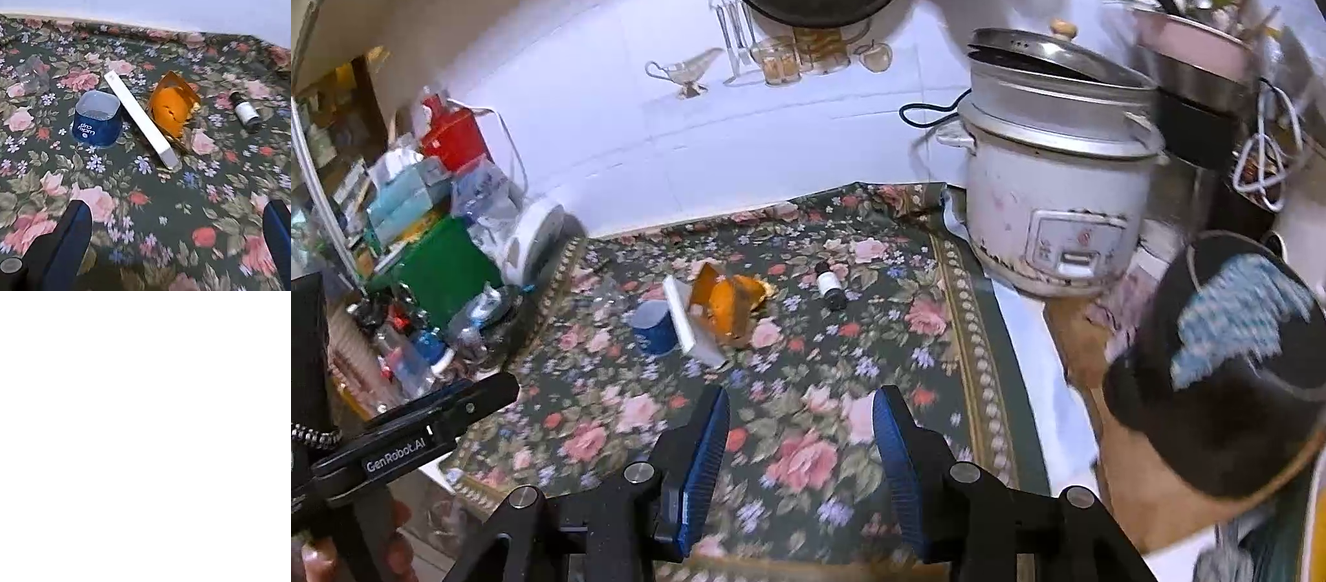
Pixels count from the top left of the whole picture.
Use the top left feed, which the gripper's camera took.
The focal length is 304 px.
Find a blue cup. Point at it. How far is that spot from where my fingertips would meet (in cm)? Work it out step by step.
Where the fingertips would meet: pixel (176, 206), depth ≈ 13.1 cm
Blue cup: pixel (96, 126), depth ≈ 37.1 cm
Forward = object depth − fingertip depth = 37.1 − 13.1 = 24.0 cm
Right of the fingertips ≈ -10.0 cm
Down from the fingertips ≈ -3.6 cm
Total distance = √(forward² + right² + down²) = √(24.0² + (-10.0)² + (-3.6)²) = 26.2 cm
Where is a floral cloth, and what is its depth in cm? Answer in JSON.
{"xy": [128, 205], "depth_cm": 33.6}
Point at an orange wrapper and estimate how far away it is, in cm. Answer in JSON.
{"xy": [172, 109], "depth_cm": 40.8}
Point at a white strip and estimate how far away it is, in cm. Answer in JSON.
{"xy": [141, 121], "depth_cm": 37.0}
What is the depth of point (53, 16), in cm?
54.3
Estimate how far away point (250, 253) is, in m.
0.321
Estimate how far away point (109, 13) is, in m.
0.556
